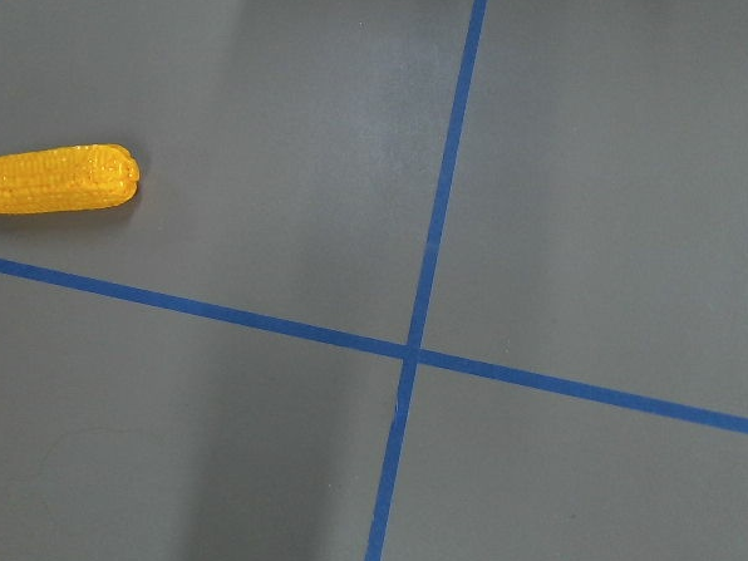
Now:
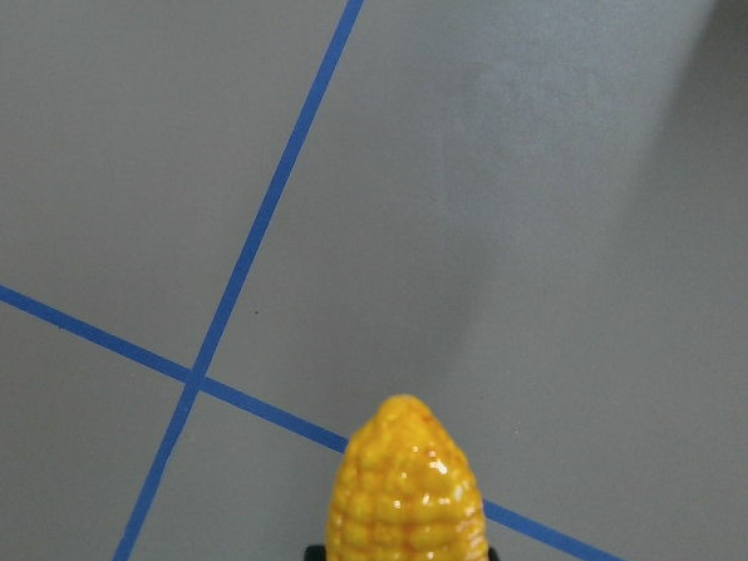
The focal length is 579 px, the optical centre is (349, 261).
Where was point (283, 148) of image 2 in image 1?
out of view
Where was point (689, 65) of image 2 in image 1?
out of view
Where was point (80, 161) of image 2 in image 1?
out of view
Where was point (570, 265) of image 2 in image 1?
[192, 93]
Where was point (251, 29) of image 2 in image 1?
out of view
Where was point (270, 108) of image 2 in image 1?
out of view
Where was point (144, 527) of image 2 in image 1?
out of view
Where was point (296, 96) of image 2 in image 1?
out of view
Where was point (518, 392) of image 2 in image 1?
[160, 196]
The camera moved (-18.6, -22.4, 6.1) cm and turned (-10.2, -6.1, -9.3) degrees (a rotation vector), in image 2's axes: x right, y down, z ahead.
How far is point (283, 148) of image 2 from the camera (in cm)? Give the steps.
Same point in image 1: out of view, so can't triangulate
Estimated depth ≈ 38.8 cm
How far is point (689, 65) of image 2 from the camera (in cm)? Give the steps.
Same point in image 1: out of view, so can't triangulate
Estimated depth ≈ 36.4 cm
